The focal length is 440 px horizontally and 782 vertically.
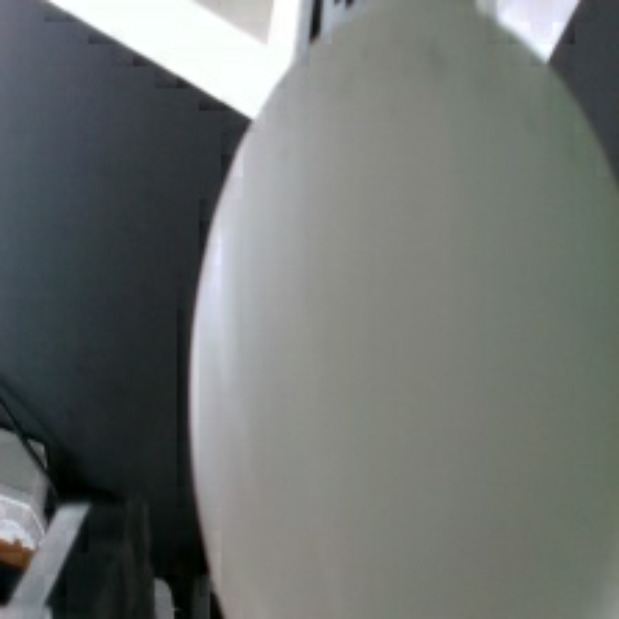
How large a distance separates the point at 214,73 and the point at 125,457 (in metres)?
0.291

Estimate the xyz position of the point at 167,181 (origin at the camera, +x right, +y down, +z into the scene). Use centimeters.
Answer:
(-7.9, -3.8, 23.6)

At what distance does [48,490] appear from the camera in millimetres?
398

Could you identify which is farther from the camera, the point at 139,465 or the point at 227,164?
the point at 139,465

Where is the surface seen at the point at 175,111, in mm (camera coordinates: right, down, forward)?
(-68, -53, 215)

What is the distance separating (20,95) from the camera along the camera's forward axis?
8.57 inches

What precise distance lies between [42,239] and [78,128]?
67 millimetres

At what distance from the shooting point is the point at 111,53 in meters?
0.203

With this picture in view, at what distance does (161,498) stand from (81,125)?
0.852 ft

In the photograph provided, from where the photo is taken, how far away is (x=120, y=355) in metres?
0.318

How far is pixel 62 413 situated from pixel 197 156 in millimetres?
224

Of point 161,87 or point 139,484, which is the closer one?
point 161,87

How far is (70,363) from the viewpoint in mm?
329

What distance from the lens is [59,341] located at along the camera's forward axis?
0.316 m

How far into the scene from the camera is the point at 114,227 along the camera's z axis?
25.7 centimetres

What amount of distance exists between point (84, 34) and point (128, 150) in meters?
0.039

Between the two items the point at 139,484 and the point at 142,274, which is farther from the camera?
the point at 139,484

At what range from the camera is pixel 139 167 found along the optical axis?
0.233 meters

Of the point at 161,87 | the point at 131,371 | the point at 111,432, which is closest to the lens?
the point at 161,87

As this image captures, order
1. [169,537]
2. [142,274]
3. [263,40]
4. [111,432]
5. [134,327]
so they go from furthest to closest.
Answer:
[169,537]
[111,432]
[134,327]
[142,274]
[263,40]

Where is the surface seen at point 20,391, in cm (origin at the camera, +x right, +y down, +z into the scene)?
(-23.7, 3.9, 35.3)

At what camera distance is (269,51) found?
0.516ft

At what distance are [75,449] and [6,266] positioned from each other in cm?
14.3
